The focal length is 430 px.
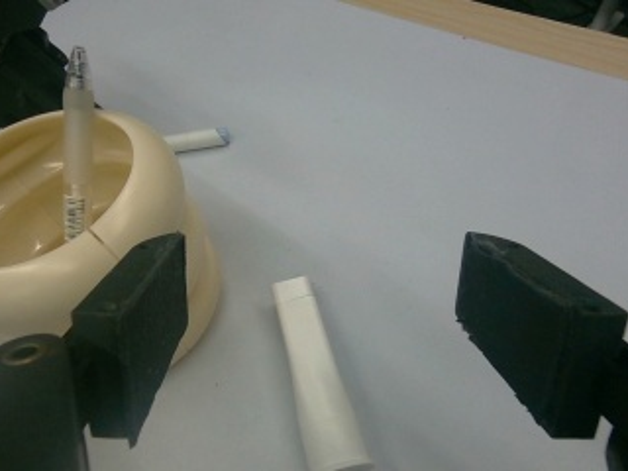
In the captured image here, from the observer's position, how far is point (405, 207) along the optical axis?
0.26 metres

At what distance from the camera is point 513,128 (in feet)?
0.95

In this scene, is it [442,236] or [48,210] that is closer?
[48,210]

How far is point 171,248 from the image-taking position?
90 millimetres

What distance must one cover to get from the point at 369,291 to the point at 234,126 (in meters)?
0.16

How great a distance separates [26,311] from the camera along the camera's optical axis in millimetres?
128

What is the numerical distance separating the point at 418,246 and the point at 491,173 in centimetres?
7.3

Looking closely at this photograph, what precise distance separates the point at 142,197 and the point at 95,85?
271mm

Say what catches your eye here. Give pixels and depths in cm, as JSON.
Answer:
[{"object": "short white tube", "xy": [314, 391], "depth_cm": 17.8}, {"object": "translucent pen", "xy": [75, 148], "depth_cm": 16.5}, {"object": "holder", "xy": [154, 185], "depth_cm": 15.2}]

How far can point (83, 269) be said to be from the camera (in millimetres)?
131

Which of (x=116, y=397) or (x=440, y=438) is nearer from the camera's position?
(x=116, y=397)

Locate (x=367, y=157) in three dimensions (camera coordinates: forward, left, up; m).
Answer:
(0.283, -0.035, 0.051)

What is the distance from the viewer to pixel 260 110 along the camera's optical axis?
1.046ft

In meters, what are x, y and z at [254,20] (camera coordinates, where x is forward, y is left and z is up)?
(0.400, 0.057, 0.204)

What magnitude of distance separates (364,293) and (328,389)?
0.06 meters

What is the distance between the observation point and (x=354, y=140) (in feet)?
0.96

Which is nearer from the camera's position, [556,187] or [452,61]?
[556,187]

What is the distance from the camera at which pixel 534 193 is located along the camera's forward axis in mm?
257
